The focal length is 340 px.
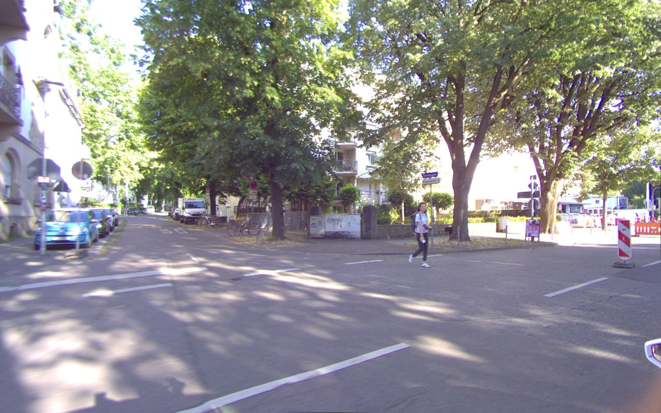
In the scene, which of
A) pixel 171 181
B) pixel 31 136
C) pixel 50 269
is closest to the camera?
pixel 50 269

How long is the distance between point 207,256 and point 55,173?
5.85m

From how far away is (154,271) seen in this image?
7987 millimetres

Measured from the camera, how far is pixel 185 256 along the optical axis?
1018 cm

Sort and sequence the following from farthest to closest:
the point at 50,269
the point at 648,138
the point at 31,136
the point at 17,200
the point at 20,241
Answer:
the point at 648,138, the point at 31,136, the point at 17,200, the point at 20,241, the point at 50,269

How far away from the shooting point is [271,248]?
1270 cm

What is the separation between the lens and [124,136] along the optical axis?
4236 centimetres

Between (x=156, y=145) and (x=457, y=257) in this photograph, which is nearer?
(x=457, y=257)

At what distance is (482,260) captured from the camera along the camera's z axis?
9.64 metres

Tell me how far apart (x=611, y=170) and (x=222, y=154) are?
2942 centimetres

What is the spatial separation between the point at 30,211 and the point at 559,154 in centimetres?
3003

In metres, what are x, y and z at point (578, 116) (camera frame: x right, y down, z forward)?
(16.07, -5.80, 22.20)

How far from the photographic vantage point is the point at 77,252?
34.5 ft

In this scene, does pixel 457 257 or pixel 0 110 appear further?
pixel 0 110

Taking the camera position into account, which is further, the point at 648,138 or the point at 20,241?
the point at 648,138

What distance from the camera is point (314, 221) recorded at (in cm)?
1651

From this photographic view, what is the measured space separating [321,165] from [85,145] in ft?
125

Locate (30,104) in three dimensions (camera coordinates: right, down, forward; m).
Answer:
(-16.37, -5.45, 18.36)

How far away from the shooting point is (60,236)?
12205 mm

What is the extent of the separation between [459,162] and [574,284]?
10105 millimetres

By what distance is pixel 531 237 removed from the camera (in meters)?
17.2

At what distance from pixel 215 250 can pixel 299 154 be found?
5.04 meters

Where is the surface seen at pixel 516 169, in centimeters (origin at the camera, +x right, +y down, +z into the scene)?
(2853, -591, 5276)
